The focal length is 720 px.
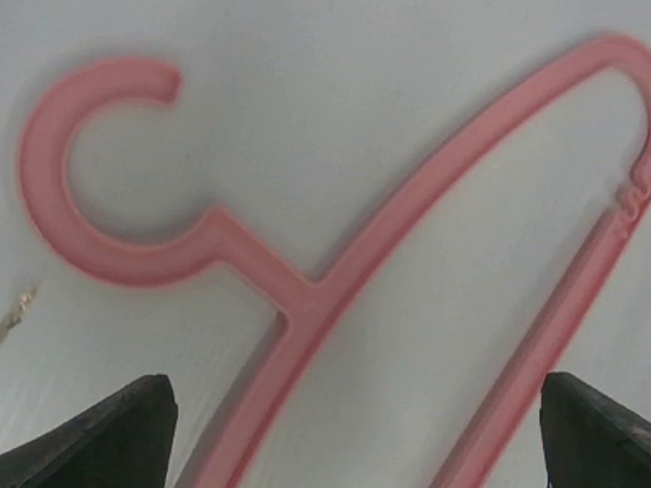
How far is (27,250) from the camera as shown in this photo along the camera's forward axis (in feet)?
0.790

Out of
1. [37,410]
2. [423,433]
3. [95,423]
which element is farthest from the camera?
[423,433]

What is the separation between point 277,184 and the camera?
0.278m

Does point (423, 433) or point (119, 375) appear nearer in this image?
point (119, 375)

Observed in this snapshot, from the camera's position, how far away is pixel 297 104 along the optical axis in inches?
11.10

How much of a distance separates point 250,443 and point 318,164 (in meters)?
0.111

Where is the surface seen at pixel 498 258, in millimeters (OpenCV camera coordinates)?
(78, 7, 320)

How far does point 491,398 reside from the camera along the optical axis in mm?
318

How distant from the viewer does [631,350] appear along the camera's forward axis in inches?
13.93

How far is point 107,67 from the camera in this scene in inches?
9.97

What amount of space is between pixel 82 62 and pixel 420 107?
13.3cm

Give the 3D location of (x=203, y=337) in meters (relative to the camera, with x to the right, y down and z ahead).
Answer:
(-0.044, 0.034, 0.264)

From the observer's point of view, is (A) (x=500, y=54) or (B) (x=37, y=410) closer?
(B) (x=37, y=410)

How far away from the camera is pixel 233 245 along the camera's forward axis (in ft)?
0.884

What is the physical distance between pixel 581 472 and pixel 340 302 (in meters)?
0.177

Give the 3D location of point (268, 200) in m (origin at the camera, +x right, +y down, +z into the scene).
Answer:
(-0.021, -0.016, 0.277)

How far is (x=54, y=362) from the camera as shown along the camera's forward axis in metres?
0.243

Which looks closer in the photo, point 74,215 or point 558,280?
point 74,215

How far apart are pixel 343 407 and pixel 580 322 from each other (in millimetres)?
127

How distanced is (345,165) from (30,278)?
0.123 metres

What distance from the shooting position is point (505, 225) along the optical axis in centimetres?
32.2

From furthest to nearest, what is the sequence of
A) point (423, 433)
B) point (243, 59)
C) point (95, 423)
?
point (423, 433) → point (243, 59) → point (95, 423)
